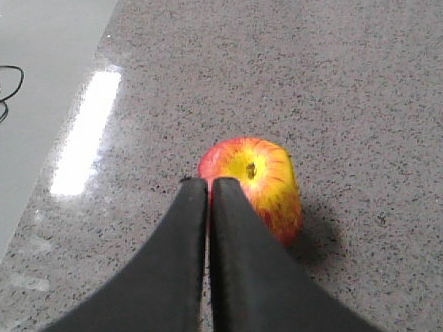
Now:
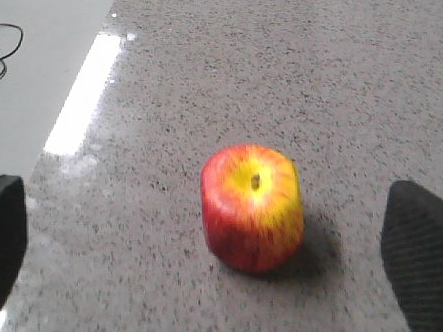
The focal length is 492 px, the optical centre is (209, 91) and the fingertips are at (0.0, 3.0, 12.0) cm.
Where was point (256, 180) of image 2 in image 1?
[251, 168]
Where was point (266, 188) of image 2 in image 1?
[261, 174]
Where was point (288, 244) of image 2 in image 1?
[287, 228]
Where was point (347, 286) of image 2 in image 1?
[349, 268]
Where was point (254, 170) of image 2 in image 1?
[249, 160]
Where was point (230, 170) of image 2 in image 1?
[225, 161]
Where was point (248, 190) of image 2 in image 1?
[244, 178]
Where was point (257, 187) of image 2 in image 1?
[253, 175]
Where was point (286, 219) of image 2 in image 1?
[283, 202]
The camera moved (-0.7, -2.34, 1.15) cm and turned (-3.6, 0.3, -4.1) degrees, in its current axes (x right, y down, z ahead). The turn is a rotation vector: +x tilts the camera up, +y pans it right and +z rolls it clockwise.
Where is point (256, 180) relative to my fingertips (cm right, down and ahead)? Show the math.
In image 1: (251, 168)
Lens distortion: small
With the camera's turn undone = (251, 168) rotated by (3.6, -0.3, 4.1) degrees = (244, 139)
Parallax in y = 139 − 180 = -41 px
Pixels from centre = 139 − 91 = 48 px
Depth = (focal length × move down − pixels from centre × move ahead) / parallax = (492 × (-2.34) − 48 × 1.15) / (-41) = (-1151.28 − 55.2) / (-41) = -1206.48 / (-41) = 29.4 cm
Right of the camera = (x − centre x) × depth / focal length = (256 − 209) × 29.4 / 492 = 2.8 cm
Down from the camera = (y − centre y) × depth / focal length = (180 − 91) × 29.4 / 492 = 5.3 cm
Offset = (right, down, depth) − fingertips = (2.8, 5.3, 29.4) − (0.0, 3.0, 12.0) = (2.8, 2.3, 17.4) cm
Is that point where the fingertips would close? no
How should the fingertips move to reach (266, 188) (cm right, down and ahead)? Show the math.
In image 1: (261, 174)
Lens distortion: small
With the camera's turn undone = (261, 174) rotated by (3.6, -0.3, 4.1) degrees = (253, 146)
Parallax in y = 146 − 188 = -42 px
Pixels from centre = 146 − 91 = 55 px
Depth = (focal length × move down − pixels from centre × move ahead) / parallax = (492 × (-2.34) − 55 × 1.15) / (-42) = (-1151.28 − 63.25) / (-42) = -1214.53 / (-42) = 28.9 cm
Right of the camera = (x − centre x) × depth / focal length = (266 − 209) × 28.9 / 492 = 3.3 cm
Down from the camera = (y − centre y) × depth / focal length = (188 − 91) × 28.9 / 492 = 5.7 cm
Offset = (right, down, depth) − fingertips = (3.3, 5.7, 28.9) − (0.0, 3.0, 12.0) = (3.3, 2.7, 16.9) cm
Is that point where the fingertips would close? no
